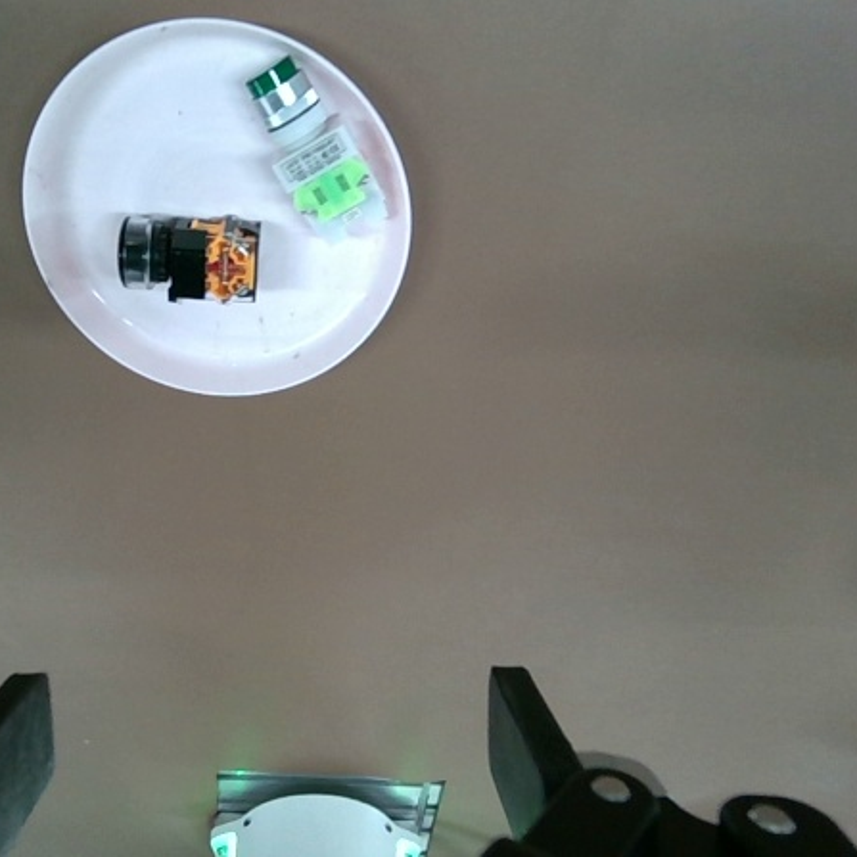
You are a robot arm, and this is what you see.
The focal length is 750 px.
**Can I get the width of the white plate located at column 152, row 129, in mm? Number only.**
185

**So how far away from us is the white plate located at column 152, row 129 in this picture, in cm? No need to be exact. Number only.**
35

